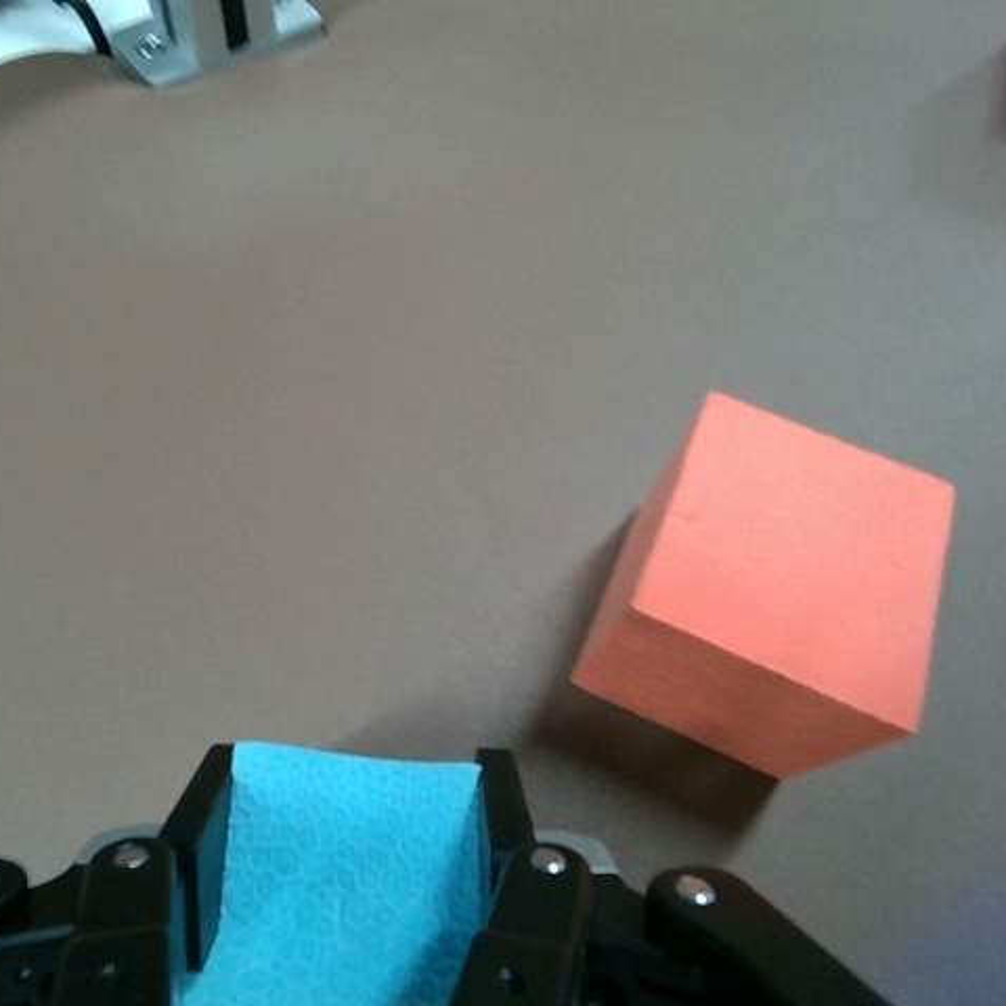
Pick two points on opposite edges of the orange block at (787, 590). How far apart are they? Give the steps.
True size ≈ 8.1 cm
Edge pixels: (725, 750), (846, 442)
Size in the image = √((846 − 725)² + (750 − 442)²) = 331 px
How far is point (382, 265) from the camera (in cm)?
28.7
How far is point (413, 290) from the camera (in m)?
0.283
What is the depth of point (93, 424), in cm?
25.3
